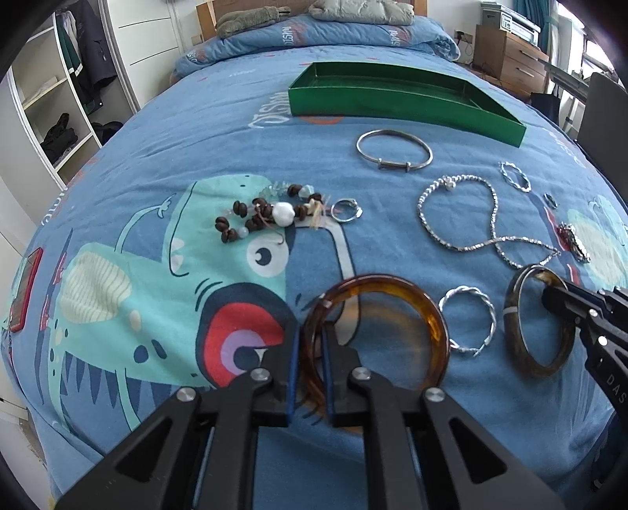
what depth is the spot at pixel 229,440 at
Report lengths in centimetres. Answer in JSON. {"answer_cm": 4.6}
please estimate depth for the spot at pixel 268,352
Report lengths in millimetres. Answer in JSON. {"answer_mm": 93}
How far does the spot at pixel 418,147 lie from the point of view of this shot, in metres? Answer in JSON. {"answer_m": 0.193}
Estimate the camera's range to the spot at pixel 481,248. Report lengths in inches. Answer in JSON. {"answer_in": 5.3}
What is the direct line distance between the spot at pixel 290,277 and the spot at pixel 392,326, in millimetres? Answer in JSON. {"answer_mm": 65}
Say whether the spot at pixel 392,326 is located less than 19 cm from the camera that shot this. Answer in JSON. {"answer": true}
